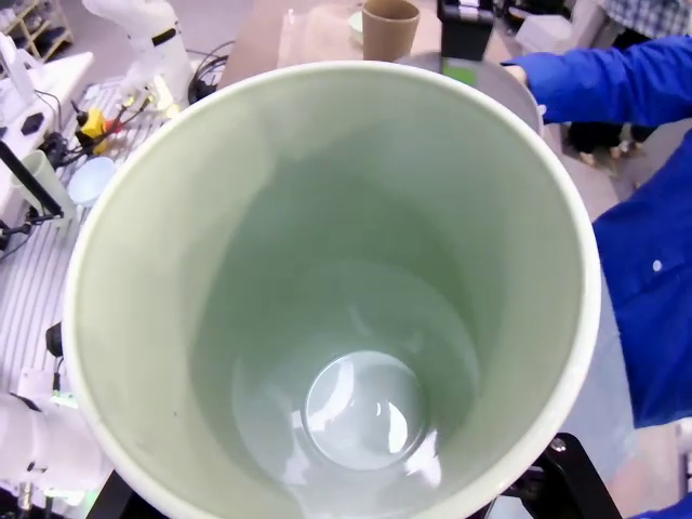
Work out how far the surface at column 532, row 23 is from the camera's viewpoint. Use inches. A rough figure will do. Roughly 77in.
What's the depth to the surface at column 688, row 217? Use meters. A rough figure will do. Approximately 0.36m.
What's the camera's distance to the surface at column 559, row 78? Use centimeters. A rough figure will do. That's 39cm.
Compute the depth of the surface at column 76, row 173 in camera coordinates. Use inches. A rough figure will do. Looks like 26in.
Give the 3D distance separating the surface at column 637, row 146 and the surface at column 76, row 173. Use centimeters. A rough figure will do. That's roughly 275cm.
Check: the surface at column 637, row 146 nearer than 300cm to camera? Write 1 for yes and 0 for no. 1
